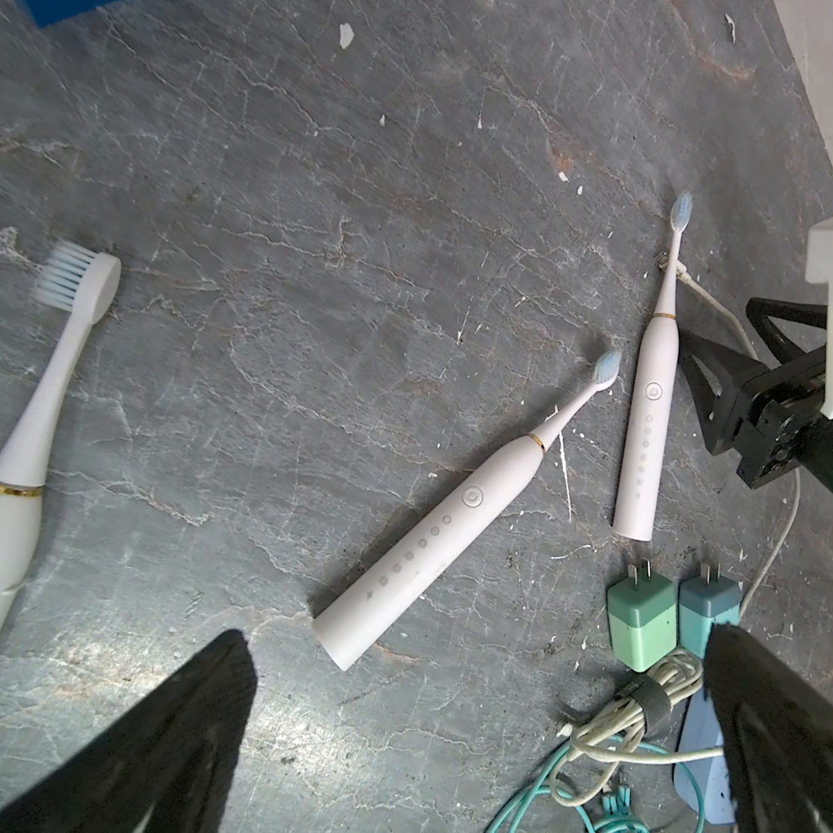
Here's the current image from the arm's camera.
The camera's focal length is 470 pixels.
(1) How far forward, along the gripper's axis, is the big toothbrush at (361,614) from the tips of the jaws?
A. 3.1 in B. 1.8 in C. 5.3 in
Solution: A
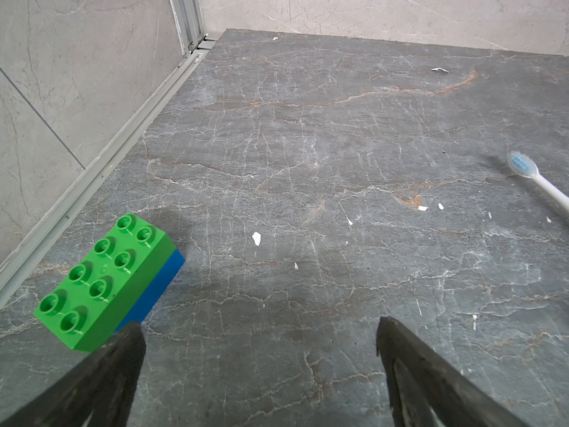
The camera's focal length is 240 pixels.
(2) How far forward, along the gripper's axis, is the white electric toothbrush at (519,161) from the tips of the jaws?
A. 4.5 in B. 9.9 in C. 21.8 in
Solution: A
